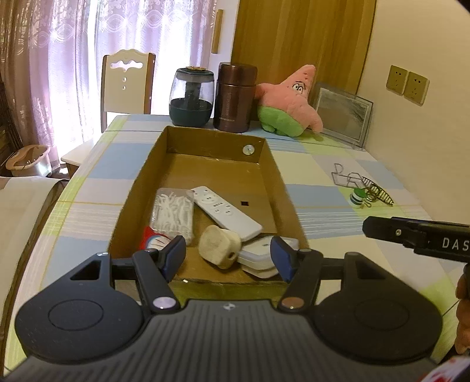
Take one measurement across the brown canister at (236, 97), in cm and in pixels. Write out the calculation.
Physical size ≈ 10.6 cm
Edges: (215, 95), (253, 100)
Size in pixels = √((253 - 215)² + (100 - 95)²) = 38 px
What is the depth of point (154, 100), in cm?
136.2
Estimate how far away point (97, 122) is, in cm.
133.1
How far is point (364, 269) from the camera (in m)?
0.077
